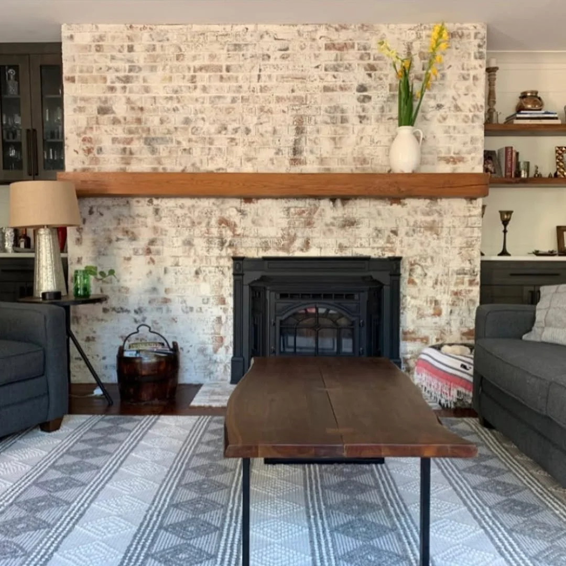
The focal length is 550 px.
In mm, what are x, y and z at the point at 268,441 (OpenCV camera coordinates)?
(-38, 414, 1450)

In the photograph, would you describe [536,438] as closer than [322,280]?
Yes

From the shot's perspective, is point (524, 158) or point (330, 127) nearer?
point (330, 127)

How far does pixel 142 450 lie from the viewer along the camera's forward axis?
8.38 ft

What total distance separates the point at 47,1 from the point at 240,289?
7.17ft

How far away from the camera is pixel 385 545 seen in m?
1.71

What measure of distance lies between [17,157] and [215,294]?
1857 mm

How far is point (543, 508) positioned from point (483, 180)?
7.66 ft

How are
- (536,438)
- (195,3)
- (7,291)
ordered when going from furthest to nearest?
(7,291), (195,3), (536,438)

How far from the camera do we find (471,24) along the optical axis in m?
3.79

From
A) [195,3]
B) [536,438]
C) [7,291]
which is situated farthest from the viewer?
[7,291]

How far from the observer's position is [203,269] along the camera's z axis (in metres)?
3.94

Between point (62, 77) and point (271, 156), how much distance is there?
5.58ft

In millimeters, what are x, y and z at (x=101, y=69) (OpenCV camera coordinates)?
(-1254, -1479, 3836)

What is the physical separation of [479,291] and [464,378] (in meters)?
0.90

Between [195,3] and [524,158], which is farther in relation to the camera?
[524,158]

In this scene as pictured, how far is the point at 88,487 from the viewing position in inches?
84.2

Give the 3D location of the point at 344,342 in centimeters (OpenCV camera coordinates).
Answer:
(42, 41, 383)

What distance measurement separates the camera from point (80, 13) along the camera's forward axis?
3631 millimetres

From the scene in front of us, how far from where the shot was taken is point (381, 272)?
12.6ft

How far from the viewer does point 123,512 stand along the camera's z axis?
1.93 meters

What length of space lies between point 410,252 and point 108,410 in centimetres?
225

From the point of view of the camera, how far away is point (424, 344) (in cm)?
394
